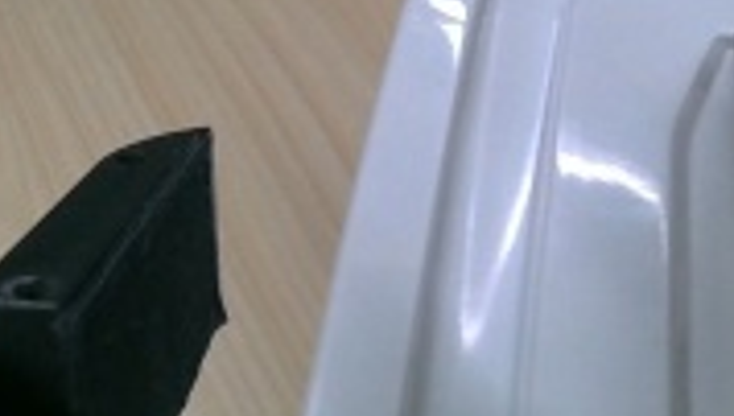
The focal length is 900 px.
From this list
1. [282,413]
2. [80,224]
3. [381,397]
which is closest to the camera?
[80,224]

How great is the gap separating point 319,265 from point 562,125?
15.1 centimetres

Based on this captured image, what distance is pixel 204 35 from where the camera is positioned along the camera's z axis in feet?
1.225

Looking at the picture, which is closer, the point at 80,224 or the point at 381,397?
the point at 80,224

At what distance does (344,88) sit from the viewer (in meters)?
0.353

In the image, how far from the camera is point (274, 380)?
297mm

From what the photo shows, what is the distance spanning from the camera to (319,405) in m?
0.153

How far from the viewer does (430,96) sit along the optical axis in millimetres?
181

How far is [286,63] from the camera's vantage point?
362 mm

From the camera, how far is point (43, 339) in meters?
0.068

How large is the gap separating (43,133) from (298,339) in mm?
136

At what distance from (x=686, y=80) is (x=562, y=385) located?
0.071 meters

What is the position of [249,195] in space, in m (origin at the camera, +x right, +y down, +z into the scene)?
(-0.042, -0.005, 0.333)

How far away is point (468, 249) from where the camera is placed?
170 mm

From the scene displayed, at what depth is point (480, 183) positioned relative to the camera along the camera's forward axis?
0.579 feet

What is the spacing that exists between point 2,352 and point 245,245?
0.254 m

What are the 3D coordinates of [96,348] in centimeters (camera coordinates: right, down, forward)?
(-2.1, 1.1, 7.2)

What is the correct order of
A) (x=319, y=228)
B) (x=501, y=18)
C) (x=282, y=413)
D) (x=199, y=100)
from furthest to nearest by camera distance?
(x=199, y=100) > (x=319, y=228) > (x=282, y=413) > (x=501, y=18)

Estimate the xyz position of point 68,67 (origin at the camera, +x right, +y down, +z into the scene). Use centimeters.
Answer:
(-12.2, -5.8, 37.1)

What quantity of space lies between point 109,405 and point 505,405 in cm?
9.5

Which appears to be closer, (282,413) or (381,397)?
(381,397)

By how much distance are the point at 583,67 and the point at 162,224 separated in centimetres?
12.5

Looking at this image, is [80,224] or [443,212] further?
[443,212]
